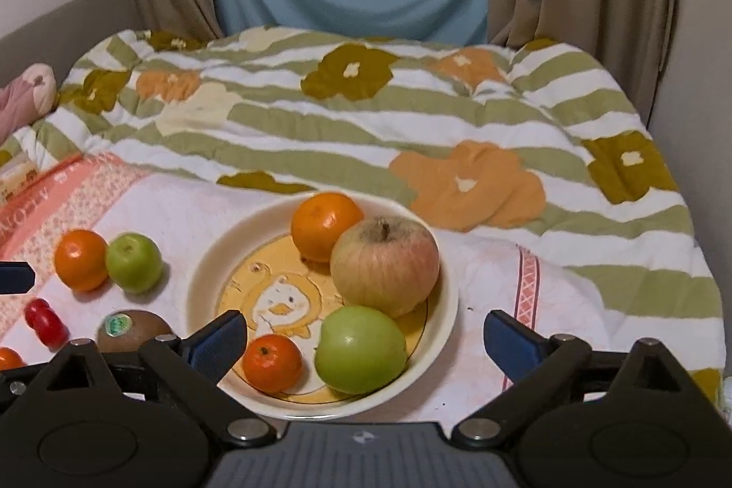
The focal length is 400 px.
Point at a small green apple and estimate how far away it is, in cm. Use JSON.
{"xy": [132, 257], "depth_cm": 29.1}
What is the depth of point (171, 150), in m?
0.86
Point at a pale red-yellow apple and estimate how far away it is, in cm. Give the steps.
Pixel: (384, 262)
Endpoints: (333, 247), (437, 279)
Apparent span = sqrt((437 - 333)^2 + (279 - 247)^2) = 109 px
Actual span: about 7.1 cm
Depth = focal length * actual span / apparent span = 400 * 7.1 / 109 = 26.1 cm
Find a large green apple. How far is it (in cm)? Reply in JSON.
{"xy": [360, 353], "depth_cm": 21.4}
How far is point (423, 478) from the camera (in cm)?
4.6
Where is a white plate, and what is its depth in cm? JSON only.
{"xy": [231, 274], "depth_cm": 31.6}
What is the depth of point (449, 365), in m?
0.26
